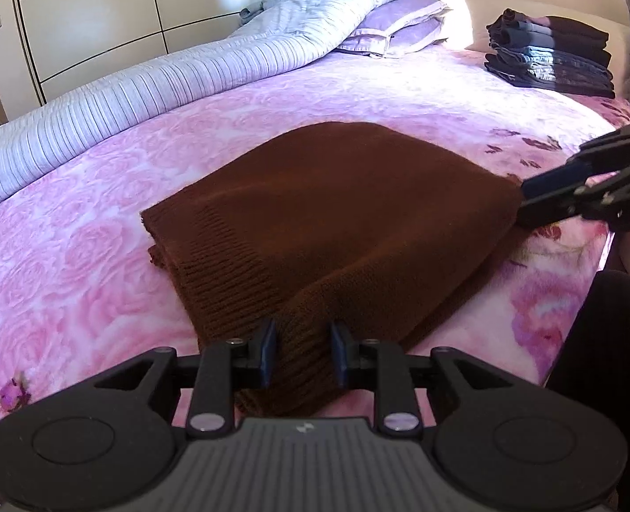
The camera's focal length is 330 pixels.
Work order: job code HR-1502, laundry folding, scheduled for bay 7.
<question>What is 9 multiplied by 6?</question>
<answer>It is 54.</answer>
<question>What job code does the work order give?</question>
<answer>The work order gives the job code HR-1502.</answer>
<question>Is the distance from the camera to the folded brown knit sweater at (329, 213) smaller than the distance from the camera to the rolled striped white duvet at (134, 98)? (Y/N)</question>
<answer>Y.</answer>
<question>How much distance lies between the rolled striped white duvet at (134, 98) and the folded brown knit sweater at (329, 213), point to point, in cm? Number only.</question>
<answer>65.4</answer>
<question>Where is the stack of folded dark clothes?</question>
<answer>The stack of folded dark clothes is on the bed, near its far right corner.</answer>
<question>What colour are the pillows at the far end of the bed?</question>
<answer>The pillows are light purple.</answer>
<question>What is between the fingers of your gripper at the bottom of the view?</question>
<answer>A fold of brown knitted fabric is between my gripper's fingers.</answer>
